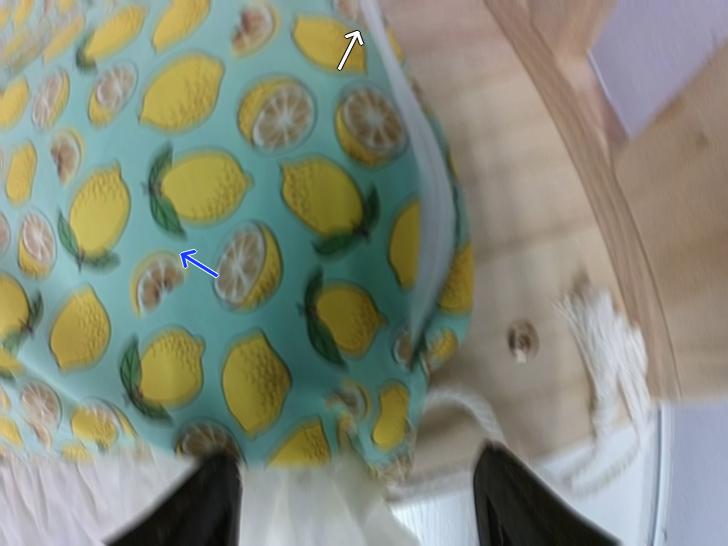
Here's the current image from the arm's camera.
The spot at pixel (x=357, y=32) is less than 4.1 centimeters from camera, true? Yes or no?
No.
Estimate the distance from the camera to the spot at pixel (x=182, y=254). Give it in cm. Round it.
10 centimeters, roughly.
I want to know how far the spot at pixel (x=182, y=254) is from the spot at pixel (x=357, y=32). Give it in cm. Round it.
About 8 centimeters.
